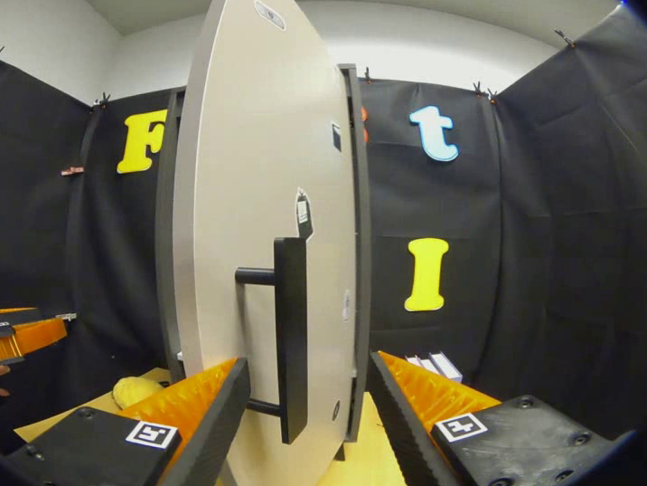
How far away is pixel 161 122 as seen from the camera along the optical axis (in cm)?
107.4

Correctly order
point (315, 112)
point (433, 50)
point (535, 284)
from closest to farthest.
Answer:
point (315, 112) < point (535, 284) < point (433, 50)

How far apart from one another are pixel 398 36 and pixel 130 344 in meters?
2.230

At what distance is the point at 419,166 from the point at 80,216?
155.9 cm

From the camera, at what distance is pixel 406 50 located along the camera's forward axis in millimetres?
1196

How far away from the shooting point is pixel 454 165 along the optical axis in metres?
1.074

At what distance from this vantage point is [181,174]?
0.446 ft

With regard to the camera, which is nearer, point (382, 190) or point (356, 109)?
point (356, 109)

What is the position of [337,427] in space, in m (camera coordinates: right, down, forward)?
(0.032, 0.352, 0.396)

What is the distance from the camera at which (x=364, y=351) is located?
18.46 inches

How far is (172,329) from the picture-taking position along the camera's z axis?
0.509 metres

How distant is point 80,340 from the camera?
2.984 feet

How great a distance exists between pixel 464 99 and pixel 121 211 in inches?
66.13

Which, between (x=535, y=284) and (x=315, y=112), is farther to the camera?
(x=535, y=284)

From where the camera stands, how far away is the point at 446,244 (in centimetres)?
105.4

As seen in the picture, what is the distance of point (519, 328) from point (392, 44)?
65.43 inches

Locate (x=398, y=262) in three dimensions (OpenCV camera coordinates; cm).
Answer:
(28.3, 8.6, 105.6)

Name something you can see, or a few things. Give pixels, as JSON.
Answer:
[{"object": "cabinet door", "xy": [260, 240]}]
